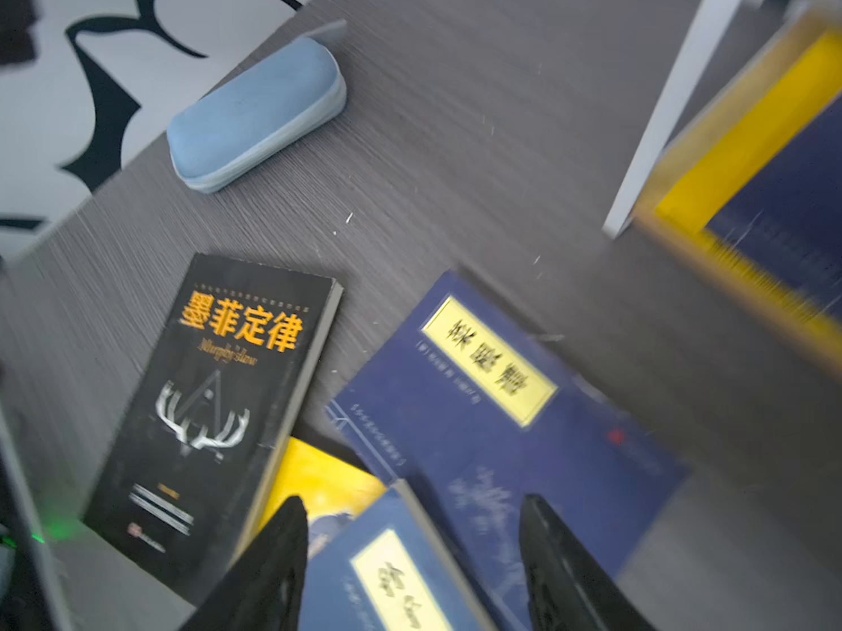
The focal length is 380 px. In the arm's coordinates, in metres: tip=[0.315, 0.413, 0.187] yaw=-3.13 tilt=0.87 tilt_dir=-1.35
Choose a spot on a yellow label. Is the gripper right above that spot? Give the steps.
Yellow label: pixel (490, 363)
Spot straight below the gripper: (470, 478)
Gap right in the picture ≈ 0.018 m
Gap up in the picture ≈ 0.067 m
Picture right, in the arm's axes = (cos(yaw), sin(yaw)) = (cos(-3.13), sin(-3.13)) = (-1.000, -0.012)
Picture up, in the arm's axes = (-sin(yaw), cos(yaw)) = (0.012, -1.000)
Move = gap right * picture right + gap up * picture up = 0.018 * (-1.000, -0.012) + 0.067 * (0.012, -1.000) = (-0.017, -0.067) m
New position = tip + move = (0.315, 0.413) + (-0.017, -0.067) = (0.298, 0.346) m
Length of the move = sqrt((-0.017)^2 + (-0.067)^2) = 0.069 m
Lined up (within 0.02 m)? 0.069 >= 0.02, so no
